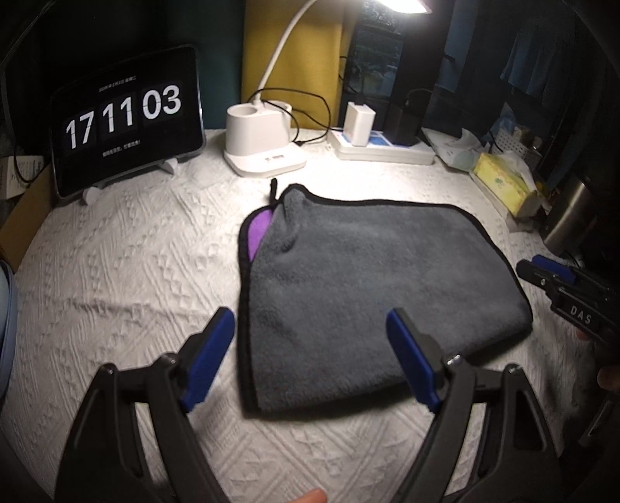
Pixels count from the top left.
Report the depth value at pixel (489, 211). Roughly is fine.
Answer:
Approximately 31 cm.
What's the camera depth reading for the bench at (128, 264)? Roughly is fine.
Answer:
Approximately 18 cm.
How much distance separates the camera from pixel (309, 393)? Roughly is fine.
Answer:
Approximately 12 cm.
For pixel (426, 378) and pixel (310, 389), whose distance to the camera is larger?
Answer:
Pixel (310, 389).
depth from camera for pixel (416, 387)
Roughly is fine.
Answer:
Approximately 7 cm.
